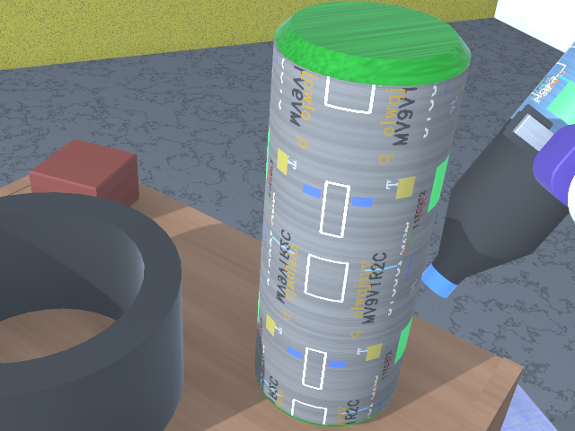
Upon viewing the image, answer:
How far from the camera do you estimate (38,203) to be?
0.259 meters

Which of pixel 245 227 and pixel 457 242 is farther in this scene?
pixel 245 227

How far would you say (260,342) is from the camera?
24.0 cm

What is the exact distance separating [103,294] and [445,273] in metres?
0.397

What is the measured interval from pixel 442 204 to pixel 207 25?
1.681m

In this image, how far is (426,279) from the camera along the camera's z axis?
619mm

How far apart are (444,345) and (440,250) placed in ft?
1.127

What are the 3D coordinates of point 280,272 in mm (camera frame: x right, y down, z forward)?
(-2, 17, 212)

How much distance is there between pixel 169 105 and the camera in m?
3.020

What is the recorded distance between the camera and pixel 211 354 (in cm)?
26.7

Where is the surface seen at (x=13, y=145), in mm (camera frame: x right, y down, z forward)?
(-1041, -268, 2650)

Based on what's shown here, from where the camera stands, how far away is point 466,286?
2130 millimetres

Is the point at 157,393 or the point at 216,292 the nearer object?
the point at 157,393

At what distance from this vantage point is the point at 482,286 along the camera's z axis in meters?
2.135

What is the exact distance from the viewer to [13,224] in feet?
0.837

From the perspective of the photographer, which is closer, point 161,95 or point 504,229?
point 504,229

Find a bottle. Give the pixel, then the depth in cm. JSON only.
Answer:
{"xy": [503, 195], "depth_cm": 56.2}

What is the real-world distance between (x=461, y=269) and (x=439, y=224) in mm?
1833
